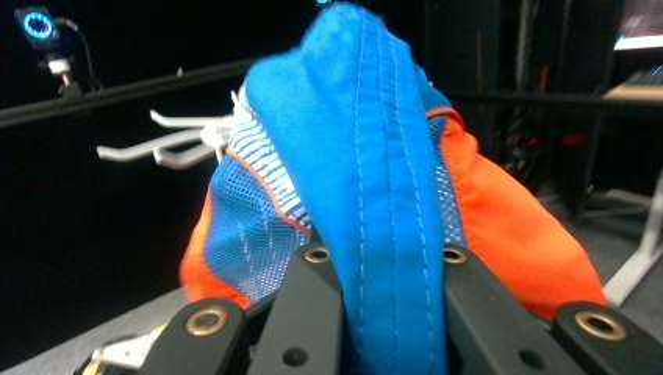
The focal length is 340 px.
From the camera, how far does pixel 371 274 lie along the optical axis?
0.230 feet

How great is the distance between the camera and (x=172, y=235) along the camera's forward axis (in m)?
1.381

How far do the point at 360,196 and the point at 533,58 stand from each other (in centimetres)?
212.0

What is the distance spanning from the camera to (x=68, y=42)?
0.963 metres

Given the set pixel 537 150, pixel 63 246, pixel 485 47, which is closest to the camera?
pixel 63 246

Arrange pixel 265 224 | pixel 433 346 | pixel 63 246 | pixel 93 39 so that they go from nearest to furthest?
pixel 433 346 < pixel 265 224 < pixel 93 39 < pixel 63 246

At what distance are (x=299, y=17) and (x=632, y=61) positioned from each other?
1318mm

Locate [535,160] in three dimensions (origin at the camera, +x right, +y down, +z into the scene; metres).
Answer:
(1.124, -0.148, 1.858)

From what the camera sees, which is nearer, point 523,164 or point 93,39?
point 93,39

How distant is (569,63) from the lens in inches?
62.69

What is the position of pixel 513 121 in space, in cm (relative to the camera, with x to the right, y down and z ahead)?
(101.2, -36.6, 187.4)

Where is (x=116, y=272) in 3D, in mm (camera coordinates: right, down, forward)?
(-834, 333, 1313)

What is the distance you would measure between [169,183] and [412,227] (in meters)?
1.394

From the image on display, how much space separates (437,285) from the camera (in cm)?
6.9

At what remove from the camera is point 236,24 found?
123.1 centimetres

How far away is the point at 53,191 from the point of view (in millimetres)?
1111

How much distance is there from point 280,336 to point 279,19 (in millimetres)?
1441

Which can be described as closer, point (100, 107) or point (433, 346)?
point (433, 346)

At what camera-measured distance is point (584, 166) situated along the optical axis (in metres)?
1.585

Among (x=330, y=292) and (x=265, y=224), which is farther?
(x=265, y=224)

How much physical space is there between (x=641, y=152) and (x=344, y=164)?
2.269 metres

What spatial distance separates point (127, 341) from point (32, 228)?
3.321ft

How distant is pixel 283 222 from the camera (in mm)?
114
